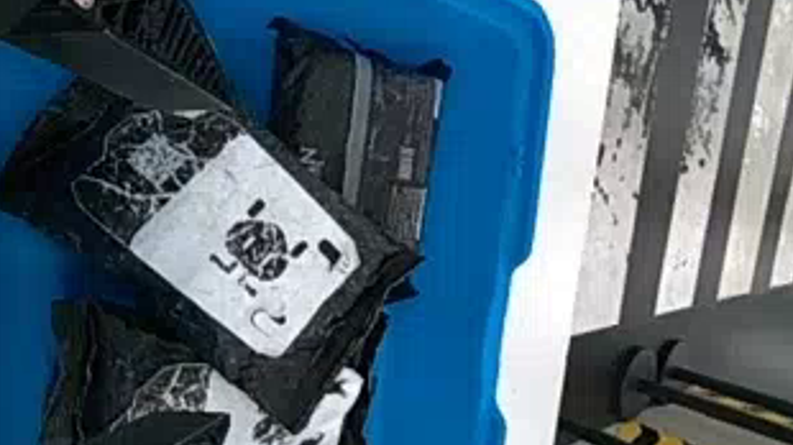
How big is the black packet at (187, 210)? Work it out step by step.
Physical span ≈ 13.7 cm
Edge pixels: (50, 105), (358, 342)
Apparent span = √((358 - 50)² + (342 - 105)²) = 389 px
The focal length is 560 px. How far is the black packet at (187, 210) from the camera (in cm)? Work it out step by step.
Depth = focal length × physical span / apparent span = 560 × 13.7 / 389 = 19.7 cm
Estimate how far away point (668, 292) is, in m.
2.47
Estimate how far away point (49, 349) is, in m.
0.20
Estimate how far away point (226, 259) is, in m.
0.19
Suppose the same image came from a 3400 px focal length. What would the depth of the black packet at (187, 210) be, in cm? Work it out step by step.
Depth = focal length × physical span / apparent span = 3400 × 13.7 / 389 = 119.7 cm
